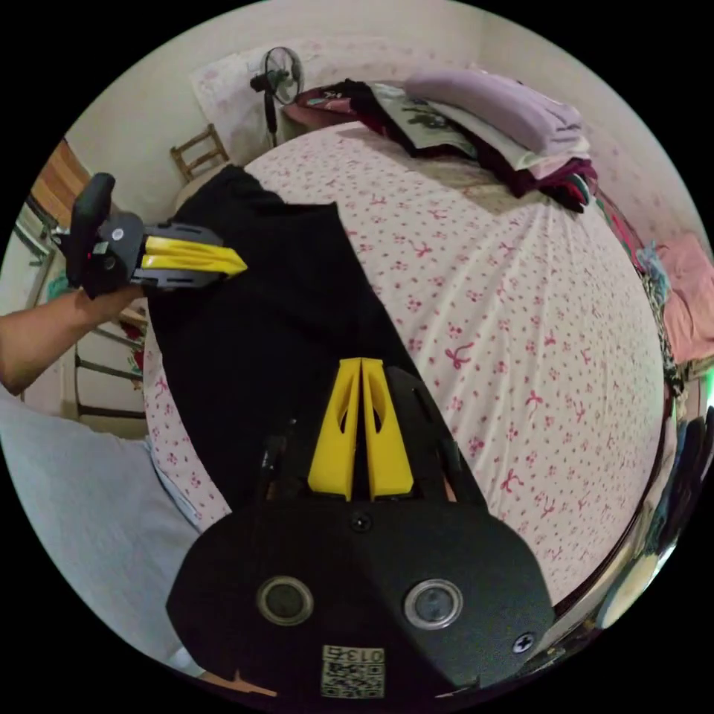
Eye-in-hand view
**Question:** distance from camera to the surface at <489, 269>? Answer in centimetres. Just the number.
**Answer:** 21.9

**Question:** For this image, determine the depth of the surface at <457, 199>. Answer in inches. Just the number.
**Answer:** 9.9

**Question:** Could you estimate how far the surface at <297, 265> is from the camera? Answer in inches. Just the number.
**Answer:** 7.7

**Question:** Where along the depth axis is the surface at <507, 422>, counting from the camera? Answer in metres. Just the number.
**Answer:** 0.178

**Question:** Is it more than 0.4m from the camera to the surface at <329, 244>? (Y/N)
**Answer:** N

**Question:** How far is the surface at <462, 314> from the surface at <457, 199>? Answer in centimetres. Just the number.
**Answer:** 21.7

